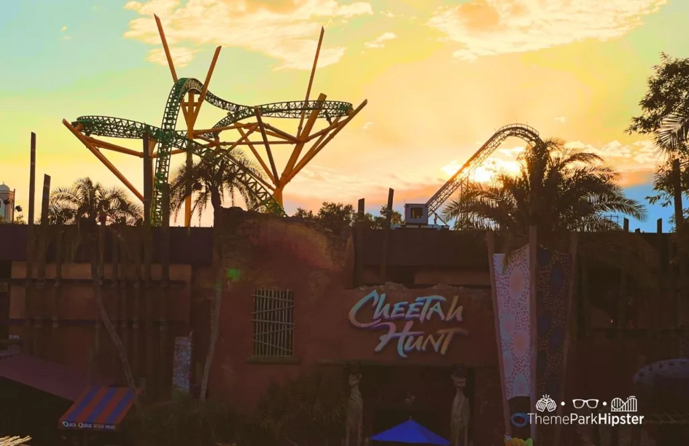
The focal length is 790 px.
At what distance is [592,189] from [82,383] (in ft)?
62.4

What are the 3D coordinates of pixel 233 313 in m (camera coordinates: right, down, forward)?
(-3.83, 3.13, 27.47)

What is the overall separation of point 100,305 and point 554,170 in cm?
1636

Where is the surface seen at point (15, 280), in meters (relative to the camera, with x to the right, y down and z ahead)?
(-12.36, 2.16, 29.83)

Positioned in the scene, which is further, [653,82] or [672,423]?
[653,82]

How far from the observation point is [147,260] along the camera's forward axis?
1150 inches

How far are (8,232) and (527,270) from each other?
63.5 feet

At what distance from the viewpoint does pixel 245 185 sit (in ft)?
92.2

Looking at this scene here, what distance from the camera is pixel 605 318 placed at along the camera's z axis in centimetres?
2973

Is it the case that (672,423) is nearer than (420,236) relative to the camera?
Yes

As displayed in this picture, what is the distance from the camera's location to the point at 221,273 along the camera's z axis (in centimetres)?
2717

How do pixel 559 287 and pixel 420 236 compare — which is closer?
pixel 559 287

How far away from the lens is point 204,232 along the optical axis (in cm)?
2988

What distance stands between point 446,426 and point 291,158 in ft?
77.9

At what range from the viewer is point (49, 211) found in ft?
98.6

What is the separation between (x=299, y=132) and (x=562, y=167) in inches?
1003

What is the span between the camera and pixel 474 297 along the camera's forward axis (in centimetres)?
2684

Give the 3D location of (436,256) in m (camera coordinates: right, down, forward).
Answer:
(3.37, 1.25, 29.12)

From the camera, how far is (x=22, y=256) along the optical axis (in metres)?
30.1

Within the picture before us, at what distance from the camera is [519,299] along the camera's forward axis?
24.7 meters

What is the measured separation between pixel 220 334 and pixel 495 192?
1054 centimetres
